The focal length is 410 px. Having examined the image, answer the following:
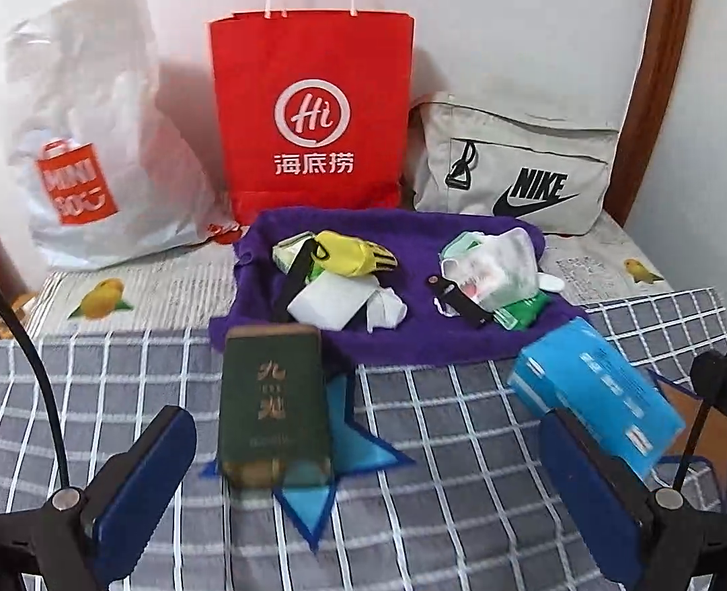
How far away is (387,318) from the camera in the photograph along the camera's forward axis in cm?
40.3

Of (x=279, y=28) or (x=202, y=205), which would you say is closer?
(x=279, y=28)

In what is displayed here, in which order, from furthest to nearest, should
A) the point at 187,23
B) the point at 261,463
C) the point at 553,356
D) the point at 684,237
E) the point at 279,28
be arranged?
the point at 684,237 → the point at 187,23 → the point at 279,28 → the point at 553,356 → the point at 261,463

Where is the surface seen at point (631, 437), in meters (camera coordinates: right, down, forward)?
(0.215, 0.115, 0.267)

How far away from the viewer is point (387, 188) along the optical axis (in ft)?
1.711

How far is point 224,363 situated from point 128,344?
0.131 meters

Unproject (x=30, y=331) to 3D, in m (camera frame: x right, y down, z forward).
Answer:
(-0.399, 0.044, 0.375)

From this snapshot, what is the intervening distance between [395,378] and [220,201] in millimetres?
346

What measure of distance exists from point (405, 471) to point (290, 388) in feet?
0.381

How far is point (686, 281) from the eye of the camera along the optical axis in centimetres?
60.5

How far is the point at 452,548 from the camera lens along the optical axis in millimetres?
260

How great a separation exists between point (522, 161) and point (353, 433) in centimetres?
40.6

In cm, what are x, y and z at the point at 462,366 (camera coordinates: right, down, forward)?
(9.6, 6.9, 39.2)

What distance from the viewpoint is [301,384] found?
29.6cm

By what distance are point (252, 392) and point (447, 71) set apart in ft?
1.775

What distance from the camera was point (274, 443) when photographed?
0.259 metres

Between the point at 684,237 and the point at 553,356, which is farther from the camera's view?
the point at 684,237

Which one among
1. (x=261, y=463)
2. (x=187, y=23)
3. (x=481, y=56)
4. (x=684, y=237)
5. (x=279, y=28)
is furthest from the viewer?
(x=684, y=237)

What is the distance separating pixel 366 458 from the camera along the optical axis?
31.7 cm

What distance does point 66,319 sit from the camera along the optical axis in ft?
1.292

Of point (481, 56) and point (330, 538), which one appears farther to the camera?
point (481, 56)

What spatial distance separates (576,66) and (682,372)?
0.529 m

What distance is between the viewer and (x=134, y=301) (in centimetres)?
42.6
